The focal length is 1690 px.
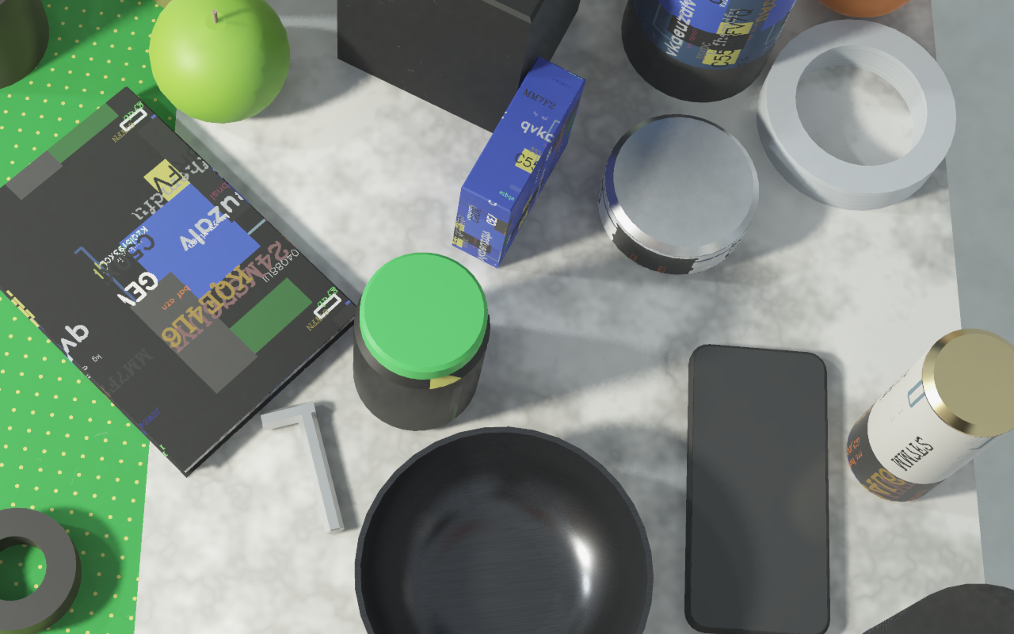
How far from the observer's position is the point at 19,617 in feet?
2.683

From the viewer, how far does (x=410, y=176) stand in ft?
3.076

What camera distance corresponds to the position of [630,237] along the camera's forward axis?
2.975 feet

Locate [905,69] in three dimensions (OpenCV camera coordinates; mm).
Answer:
(228, -142, 966)

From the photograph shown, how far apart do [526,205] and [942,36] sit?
0.970m

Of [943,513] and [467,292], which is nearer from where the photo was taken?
[467,292]

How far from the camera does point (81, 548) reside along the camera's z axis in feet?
2.792

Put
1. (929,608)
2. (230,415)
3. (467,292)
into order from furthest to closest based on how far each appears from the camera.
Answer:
(230,415) > (467,292) > (929,608)

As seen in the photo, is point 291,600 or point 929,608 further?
point 291,600

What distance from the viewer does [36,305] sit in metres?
0.877

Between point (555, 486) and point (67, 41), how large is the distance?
373 mm

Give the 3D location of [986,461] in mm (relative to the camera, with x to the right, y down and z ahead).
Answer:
(450, 136, 1585)

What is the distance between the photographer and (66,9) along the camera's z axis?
0.954m

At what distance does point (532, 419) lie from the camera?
2.939 ft

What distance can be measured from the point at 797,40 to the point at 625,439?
0.832 feet

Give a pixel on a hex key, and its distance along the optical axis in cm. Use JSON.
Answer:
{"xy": [313, 456], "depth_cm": 86.9}

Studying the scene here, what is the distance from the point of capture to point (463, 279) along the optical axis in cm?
81.4

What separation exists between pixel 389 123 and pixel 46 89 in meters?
0.191
